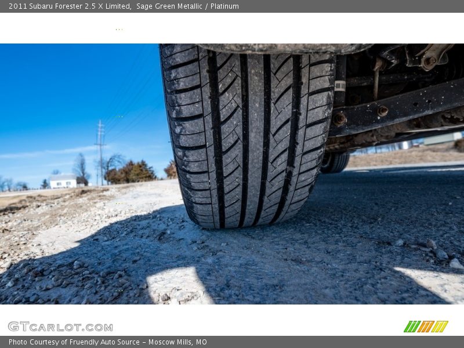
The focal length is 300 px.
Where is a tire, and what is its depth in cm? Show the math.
Pixel: (245, 131)
Edges: (243, 54), (249, 225)
Size in pixels = √((249 − 243)² + (225 − 54)²) = 171 px
Actual size ≈ 24.0 cm
Distance = focal length × actual size / size in pixels = 300 × 24.0 / 171 = 42.1 cm
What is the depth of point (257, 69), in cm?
39.3
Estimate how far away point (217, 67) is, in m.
0.38
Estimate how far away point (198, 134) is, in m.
0.42
